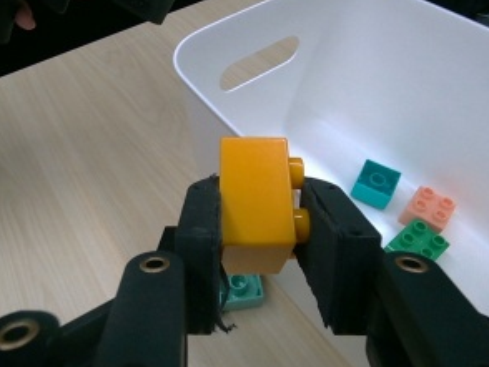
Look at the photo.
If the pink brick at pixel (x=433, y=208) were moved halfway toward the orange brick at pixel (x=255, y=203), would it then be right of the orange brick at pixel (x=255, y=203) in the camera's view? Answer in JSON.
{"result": "yes"}
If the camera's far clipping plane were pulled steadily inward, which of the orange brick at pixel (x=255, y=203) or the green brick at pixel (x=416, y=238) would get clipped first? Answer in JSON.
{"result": "the green brick"}
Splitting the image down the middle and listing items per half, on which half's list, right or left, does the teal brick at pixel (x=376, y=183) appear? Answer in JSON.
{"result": "right"}
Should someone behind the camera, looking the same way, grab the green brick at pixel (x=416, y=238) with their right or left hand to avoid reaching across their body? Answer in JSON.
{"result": "right"}
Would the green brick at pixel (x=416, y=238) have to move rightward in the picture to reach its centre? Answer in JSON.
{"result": "no"}
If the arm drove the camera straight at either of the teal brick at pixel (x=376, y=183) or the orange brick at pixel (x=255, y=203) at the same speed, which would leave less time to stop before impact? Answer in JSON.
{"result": "the orange brick"}
